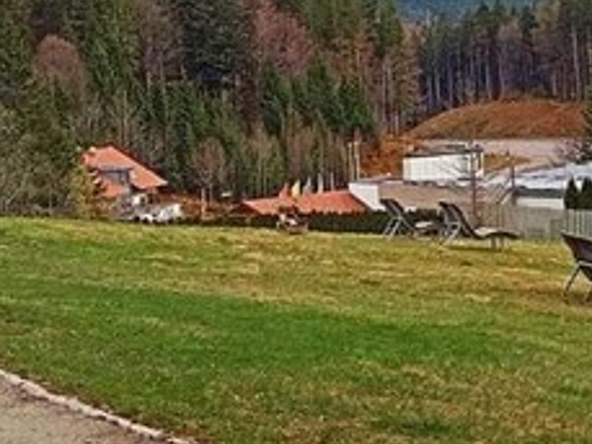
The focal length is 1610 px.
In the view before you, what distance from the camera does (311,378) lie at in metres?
12.8

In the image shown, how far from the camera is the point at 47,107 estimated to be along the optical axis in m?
69.0

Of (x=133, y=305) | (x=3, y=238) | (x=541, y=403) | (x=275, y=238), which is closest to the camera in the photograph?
(x=541, y=403)

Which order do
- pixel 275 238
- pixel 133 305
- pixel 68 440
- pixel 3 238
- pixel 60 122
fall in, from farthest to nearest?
pixel 60 122 > pixel 275 238 > pixel 3 238 > pixel 133 305 > pixel 68 440

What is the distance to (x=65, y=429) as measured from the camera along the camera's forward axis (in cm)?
1079

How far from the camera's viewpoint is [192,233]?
3080 centimetres

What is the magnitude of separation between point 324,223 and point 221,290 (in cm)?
4585

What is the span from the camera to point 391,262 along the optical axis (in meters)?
27.4

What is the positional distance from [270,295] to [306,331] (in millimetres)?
4288

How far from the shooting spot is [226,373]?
42.1 feet

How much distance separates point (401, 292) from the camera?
21.7m

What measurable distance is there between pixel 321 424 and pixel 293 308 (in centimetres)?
693

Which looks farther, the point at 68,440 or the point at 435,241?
the point at 435,241

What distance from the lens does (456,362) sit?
1434 centimetres

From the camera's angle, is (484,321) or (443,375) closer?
(443,375)

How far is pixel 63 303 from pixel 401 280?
811cm

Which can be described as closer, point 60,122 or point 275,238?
point 275,238

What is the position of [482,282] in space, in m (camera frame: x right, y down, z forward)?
(2.82, 0.92, 24.34)

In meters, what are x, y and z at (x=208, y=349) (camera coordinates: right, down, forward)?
(-0.76, 1.11, 13.96)

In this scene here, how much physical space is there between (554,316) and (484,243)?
1453 centimetres

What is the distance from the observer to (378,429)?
11.0 metres

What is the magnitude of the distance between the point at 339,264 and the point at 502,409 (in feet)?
46.0

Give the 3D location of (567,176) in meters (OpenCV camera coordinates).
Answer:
(11.94, -1.99, 70.42)
